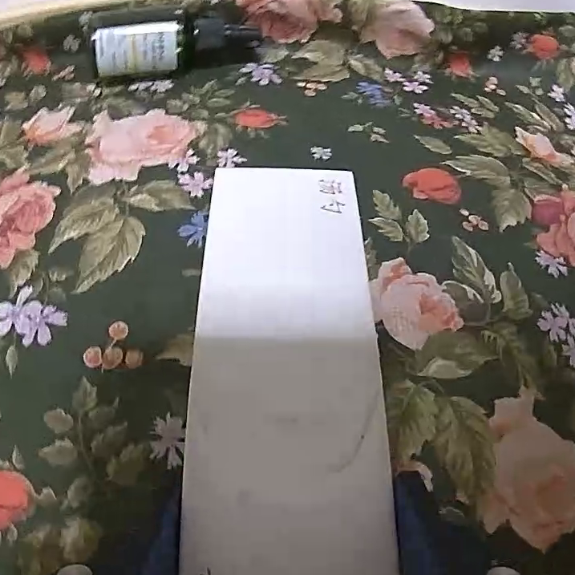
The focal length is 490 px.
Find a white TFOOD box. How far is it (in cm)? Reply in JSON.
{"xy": [290, 422], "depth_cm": 11.4}
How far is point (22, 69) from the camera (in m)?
0.229
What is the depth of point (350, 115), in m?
0.217
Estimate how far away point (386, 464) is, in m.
0.111
